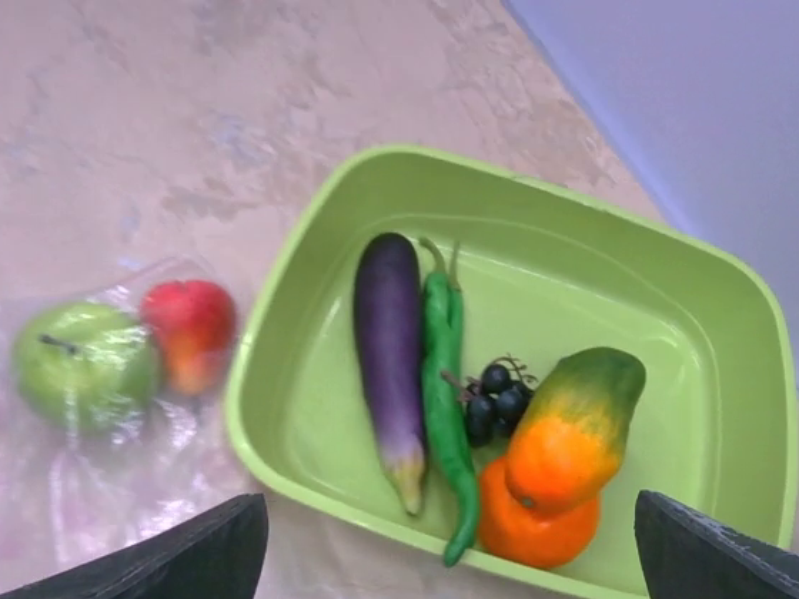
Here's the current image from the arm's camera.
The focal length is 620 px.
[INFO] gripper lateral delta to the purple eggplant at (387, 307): left by 1.8 in
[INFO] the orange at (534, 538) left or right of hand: right
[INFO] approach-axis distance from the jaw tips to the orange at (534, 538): 4.5 in
